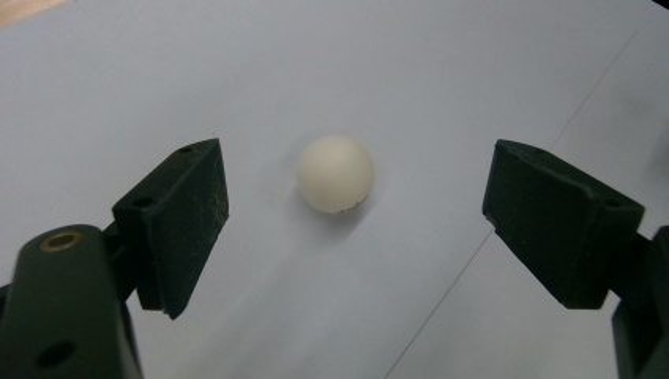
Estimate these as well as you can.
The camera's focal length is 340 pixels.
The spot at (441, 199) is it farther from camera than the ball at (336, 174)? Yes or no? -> Yes
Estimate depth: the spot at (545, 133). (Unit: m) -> Maybe 0.240 meters.
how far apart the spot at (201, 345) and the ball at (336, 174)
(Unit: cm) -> About 9.8 centimeters, straight-line.
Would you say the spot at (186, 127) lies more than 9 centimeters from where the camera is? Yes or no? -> Yes
